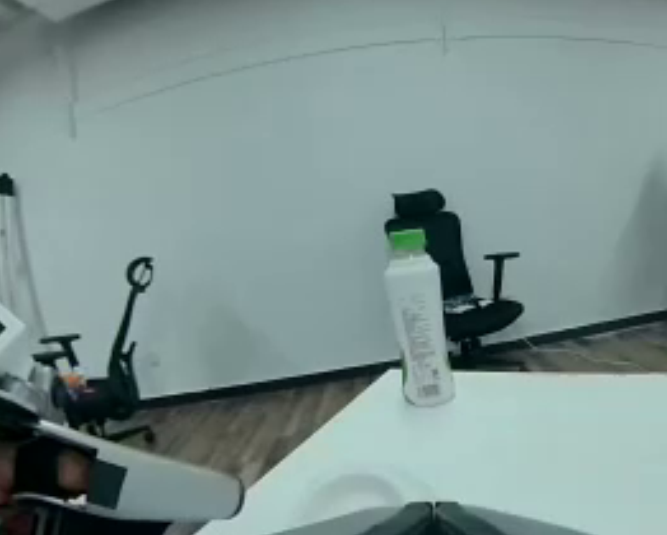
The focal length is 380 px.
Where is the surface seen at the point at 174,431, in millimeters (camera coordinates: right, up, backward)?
(-1065, -1018, -2370)

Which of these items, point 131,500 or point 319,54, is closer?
point 131,500

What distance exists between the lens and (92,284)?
2704 mm

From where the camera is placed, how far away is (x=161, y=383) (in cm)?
273.5

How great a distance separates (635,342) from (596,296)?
0.433 meters

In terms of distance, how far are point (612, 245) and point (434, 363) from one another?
258.3 cm

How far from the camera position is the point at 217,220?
100.13 inches

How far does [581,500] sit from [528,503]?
43mm

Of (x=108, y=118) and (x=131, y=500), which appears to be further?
(x=108, y=118)

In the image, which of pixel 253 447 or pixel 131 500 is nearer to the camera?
pixel 131 500

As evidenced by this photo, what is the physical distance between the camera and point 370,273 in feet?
8.085

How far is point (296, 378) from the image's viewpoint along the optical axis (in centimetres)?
260.7

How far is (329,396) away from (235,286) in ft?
3.074

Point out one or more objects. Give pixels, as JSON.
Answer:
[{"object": "dish", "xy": [355, 495]}]

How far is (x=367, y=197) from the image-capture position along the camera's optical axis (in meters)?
2.410

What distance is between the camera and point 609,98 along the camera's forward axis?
212.1 centimetres

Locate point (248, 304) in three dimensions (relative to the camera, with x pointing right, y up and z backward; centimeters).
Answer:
(-56.5, -23.6, -258.2)

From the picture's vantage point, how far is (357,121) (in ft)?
7.777
